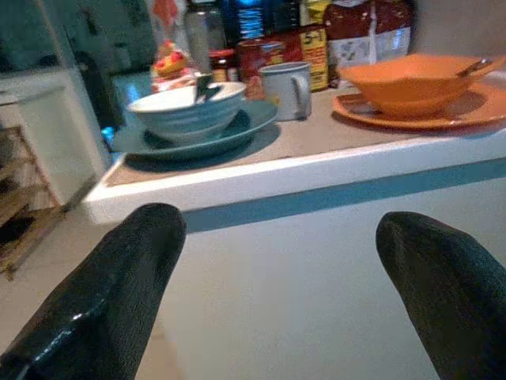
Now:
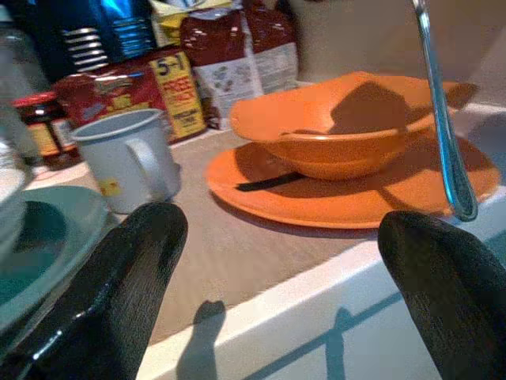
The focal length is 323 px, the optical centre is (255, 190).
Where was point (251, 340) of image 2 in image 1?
[350, 163]
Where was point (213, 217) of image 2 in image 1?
[333, 124]
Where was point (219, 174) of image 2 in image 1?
[340, 104]
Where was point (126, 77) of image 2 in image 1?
[283, 43]
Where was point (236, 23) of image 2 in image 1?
[366, 10]
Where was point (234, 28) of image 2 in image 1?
[364, 14]
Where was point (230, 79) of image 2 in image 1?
[353, 51]
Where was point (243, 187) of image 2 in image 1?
[354, 111]
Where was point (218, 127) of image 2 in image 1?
[336, 87]
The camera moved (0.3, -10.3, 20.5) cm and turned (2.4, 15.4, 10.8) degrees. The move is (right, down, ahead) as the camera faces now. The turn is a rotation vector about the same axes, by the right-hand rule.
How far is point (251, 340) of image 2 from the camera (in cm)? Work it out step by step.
Match in image 1: (350, 163)
Lens distortion: small
With the camera's turn undone = (350, 163) rotated by (-2.4, -15.4, -10.8) degrees = (256, 169)
Parallax in y = 169 - 340 = -171 px
Pixels from centre = 169 - 190 = -21 px
Depth = (focal length * move down - pixels from centre * move ahead) / parallax = (323 * (-10.3) - (-21) * 20.5) / (-171) = (-3326.9 - (-430.5)) / (-171) = -2896.4 / (-171) = 16.9 cm
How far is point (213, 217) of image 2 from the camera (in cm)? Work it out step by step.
Match in image 1: (333, 124)
Lens distortion: small
With the camera's turn undone = (333, 124) rotated by (-2.4, -15.4, -10.8) degrees = (233, 134)
Parallax in y = 134 - 217 = -83 px
Pixels from centre = 134 - 190 = -56 px
Depth = (focal length * move down - pixels from centre * move ahead) / parallax = (323 * (-10.3) - (-56) * 20.5) / (-83) = (-3326.9 - (-1148)) / (-83) = -2178.9 / (-83) = 26.3 cm
